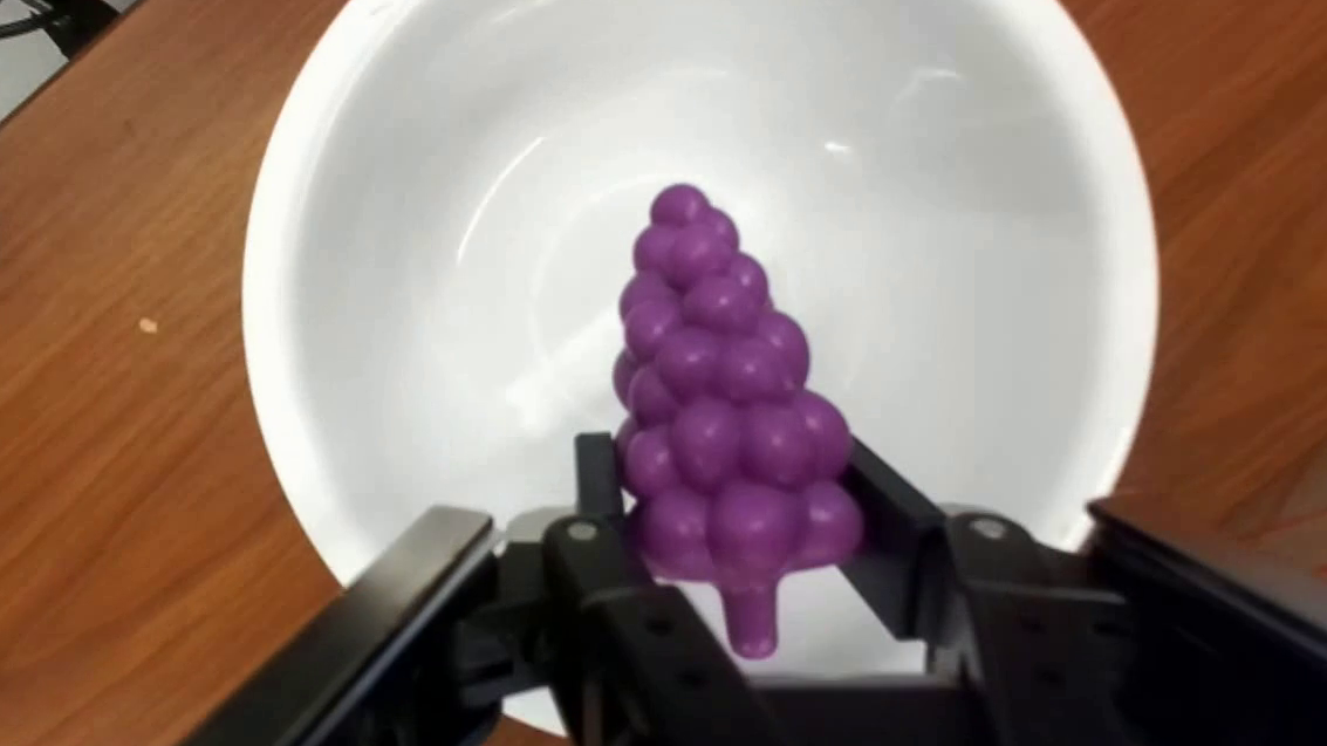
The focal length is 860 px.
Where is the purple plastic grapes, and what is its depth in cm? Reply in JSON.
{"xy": [727, 377], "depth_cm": 13.8}
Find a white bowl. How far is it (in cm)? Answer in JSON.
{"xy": [394, 272], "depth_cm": 24.3}
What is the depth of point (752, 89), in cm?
24.0
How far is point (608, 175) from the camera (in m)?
0.260
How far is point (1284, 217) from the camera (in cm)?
26.9
